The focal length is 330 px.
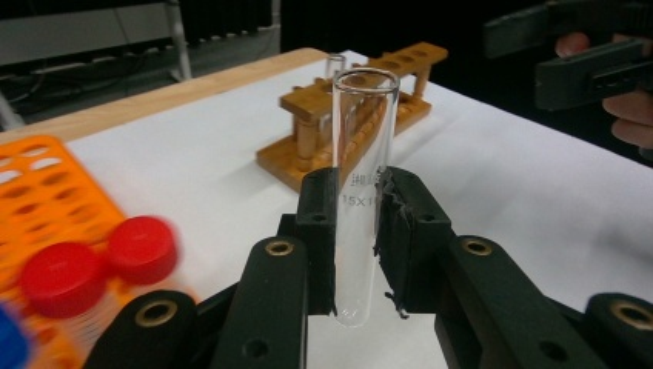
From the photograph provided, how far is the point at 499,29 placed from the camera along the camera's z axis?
236 millimetres

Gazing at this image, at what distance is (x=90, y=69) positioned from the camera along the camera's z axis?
180.0 centimetres

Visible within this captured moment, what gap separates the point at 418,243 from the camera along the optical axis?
0.069 metres

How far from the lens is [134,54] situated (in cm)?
194.5

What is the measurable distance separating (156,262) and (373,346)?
156 mm

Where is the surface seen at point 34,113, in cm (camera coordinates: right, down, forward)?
(-127.0, -31.3, 144.5)

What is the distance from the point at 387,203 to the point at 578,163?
16.73 inches

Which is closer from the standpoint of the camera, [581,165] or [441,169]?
[441,169]

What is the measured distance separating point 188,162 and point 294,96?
133 millimetres

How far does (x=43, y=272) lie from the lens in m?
0.091

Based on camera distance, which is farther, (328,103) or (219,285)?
(328,103)

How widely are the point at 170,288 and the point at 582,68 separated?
194 millimetres

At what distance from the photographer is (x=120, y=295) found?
0.102 m

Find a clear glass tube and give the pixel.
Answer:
[359, 185]

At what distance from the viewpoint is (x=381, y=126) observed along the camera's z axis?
71 mm

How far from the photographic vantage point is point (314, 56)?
0.621 meters

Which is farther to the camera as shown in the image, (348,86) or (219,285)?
(219,285)

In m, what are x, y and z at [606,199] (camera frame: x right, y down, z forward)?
(0.296, 0.016, 0.348)
